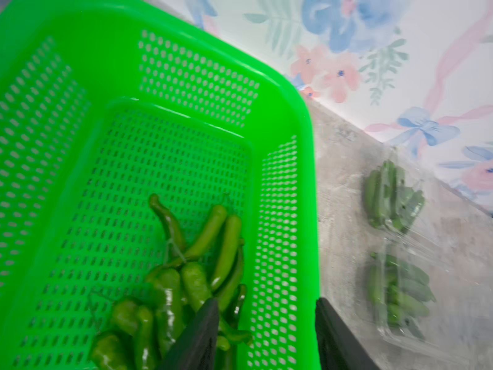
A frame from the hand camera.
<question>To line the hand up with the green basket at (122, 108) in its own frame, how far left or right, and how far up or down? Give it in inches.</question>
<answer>left: 6.6 in, up: 2.3 in</answer>
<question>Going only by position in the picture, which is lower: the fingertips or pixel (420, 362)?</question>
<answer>pixel (420, 362)</answer>
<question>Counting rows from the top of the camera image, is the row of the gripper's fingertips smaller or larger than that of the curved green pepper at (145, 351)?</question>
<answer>smaller</answer>
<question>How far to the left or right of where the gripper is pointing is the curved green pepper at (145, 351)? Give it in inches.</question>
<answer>left: 3.7 in</answer>
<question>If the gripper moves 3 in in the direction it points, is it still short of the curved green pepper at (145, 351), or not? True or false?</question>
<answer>false</answer>
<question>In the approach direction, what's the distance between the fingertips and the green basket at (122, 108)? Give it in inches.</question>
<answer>7.6 in</answer>
